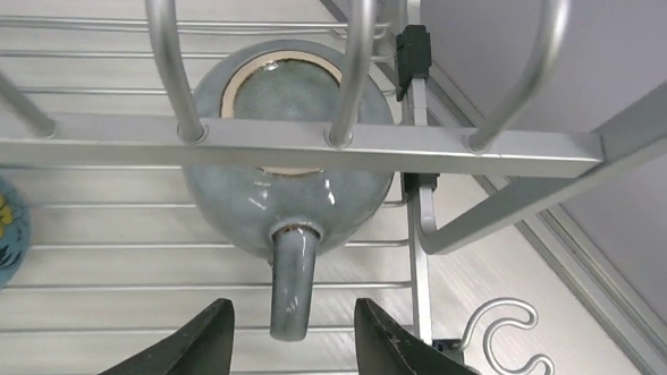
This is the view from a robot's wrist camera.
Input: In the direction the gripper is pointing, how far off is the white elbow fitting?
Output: not in view
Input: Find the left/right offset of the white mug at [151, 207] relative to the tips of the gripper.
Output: not in view
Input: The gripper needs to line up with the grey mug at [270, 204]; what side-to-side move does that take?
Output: left by 9 mm
